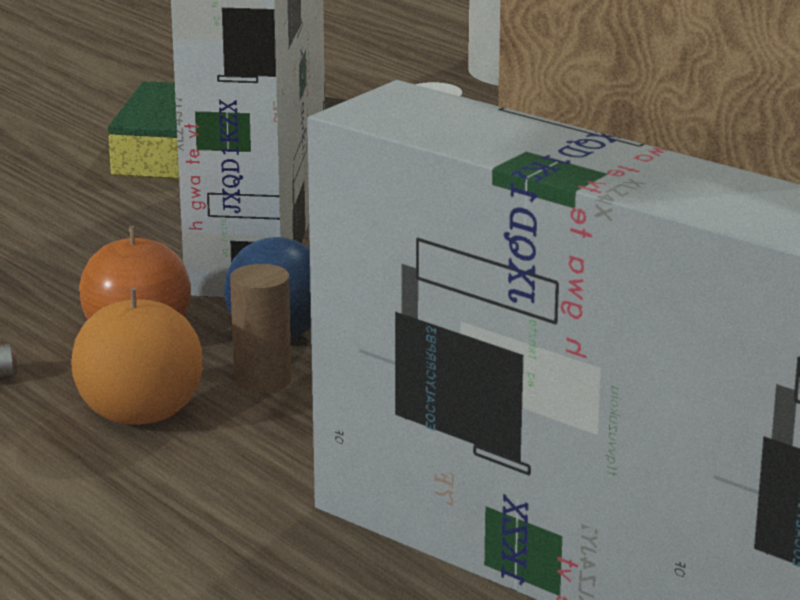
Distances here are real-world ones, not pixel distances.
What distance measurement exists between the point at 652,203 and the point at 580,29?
19.0 cm

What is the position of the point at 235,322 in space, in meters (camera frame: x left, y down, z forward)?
(0.085, 0.012, 1.091)

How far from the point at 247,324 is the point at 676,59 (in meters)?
0.272

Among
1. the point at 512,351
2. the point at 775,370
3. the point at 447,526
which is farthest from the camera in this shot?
the point at 447,526

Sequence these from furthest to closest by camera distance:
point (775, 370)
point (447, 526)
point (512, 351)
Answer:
point (447, 526)
point (512, 351)
point (775, 370)

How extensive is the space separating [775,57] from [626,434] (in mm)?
182

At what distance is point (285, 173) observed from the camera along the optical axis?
1.196 meters

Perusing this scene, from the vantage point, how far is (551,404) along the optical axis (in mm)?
879

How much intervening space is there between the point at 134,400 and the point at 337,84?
0.550 meters

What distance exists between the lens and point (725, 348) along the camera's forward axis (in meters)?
0.813

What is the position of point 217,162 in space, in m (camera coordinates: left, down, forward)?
(0.101, -0.076, 1.171)

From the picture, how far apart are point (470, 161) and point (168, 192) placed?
0.520 m

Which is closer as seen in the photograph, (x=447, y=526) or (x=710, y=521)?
(x=710, y=521)

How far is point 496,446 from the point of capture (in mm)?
907

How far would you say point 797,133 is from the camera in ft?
2.999

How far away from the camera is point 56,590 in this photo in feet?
3.053

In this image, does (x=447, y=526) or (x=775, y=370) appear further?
(x=447, y=526)

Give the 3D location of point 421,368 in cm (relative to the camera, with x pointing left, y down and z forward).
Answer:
(-0.9, 3.0, 91.9)

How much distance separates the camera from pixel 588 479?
0.880 m

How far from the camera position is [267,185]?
3.853 feet

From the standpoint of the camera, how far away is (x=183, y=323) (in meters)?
1.057

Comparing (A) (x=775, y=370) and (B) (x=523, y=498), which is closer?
(A) (x=775, y=370)

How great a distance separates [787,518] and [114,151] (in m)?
0.667
